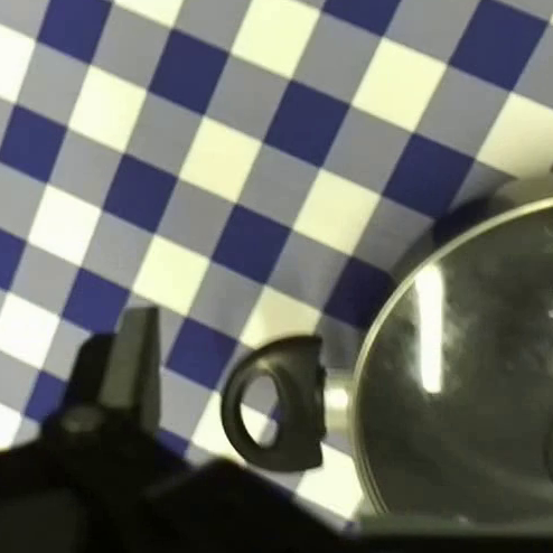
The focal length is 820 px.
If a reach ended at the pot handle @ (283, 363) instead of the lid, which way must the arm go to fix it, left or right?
right

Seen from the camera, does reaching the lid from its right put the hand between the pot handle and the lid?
no

